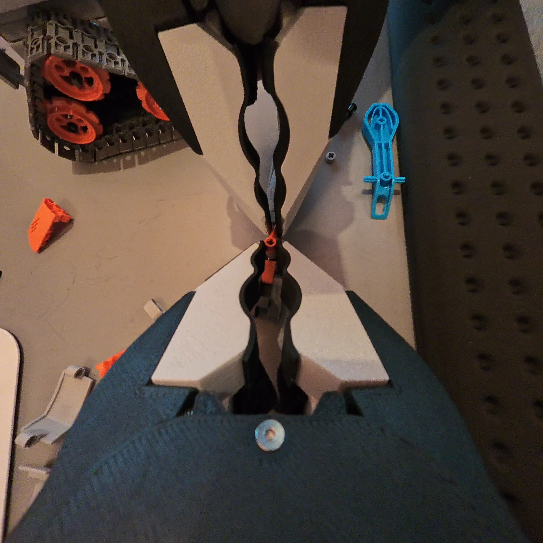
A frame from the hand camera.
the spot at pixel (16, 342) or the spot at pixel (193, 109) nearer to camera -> the spot at pixel (193, 109)
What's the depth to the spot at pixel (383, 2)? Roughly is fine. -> 3 inches
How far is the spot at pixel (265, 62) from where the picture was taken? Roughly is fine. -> 4 inches
